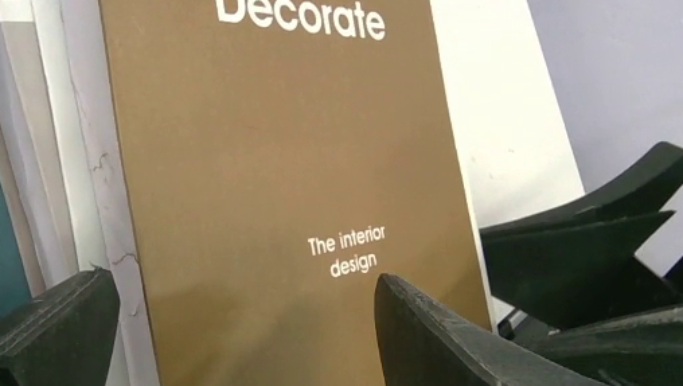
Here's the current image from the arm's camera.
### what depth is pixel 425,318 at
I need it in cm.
approximately 10.8 centimetres

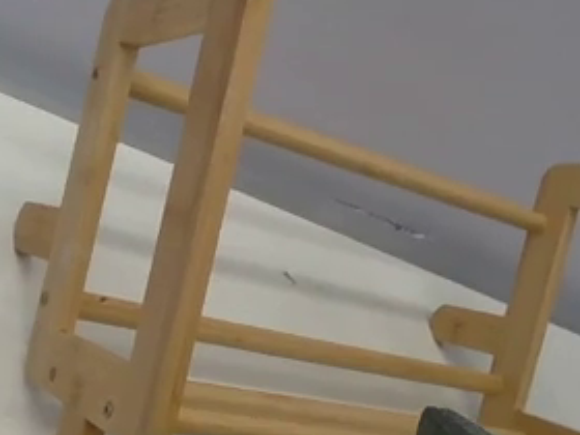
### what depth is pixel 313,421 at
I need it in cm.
approximately 43.3 centimetres

